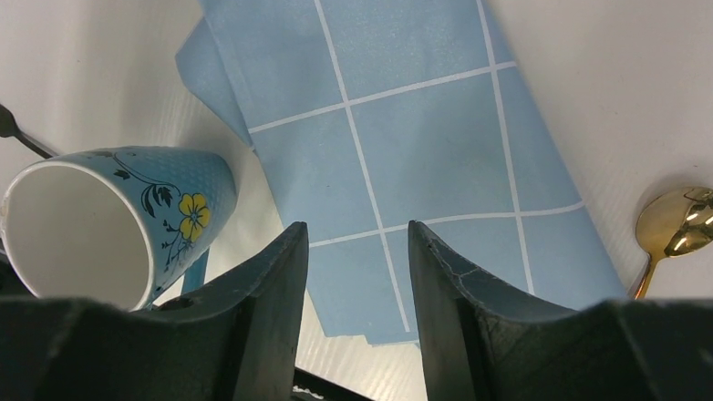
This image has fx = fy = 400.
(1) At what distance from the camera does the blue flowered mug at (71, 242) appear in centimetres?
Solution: The camera sees the blue flowered mug at a depth of 21.2 centimetres.
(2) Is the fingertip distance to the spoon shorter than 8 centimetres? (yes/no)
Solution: no
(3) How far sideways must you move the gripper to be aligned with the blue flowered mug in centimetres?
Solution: The left/right gap between the gripper fingers and the blue flowered mug measures 15.5 centimetres to the left.
